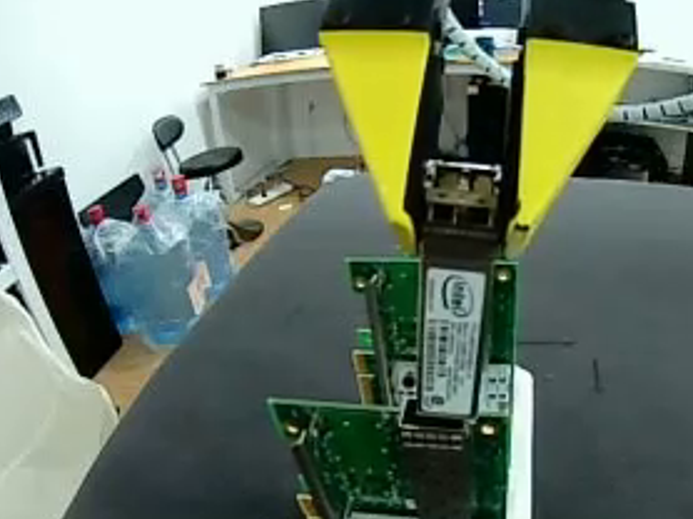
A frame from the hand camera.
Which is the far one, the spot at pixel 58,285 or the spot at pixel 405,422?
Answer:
the spot at pixel 58,285
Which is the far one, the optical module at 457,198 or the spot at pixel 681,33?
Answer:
the spot at pixel 681,33
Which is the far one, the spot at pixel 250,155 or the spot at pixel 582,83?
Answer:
the spot at pixel 250,155
